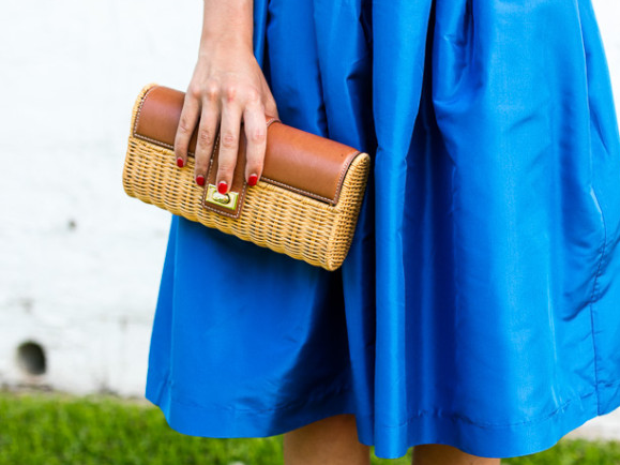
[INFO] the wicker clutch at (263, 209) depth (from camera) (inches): 58.4
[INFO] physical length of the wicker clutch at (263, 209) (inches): 9.6
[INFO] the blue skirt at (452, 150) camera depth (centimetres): 147.0
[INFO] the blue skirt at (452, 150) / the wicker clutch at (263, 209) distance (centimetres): 20.1
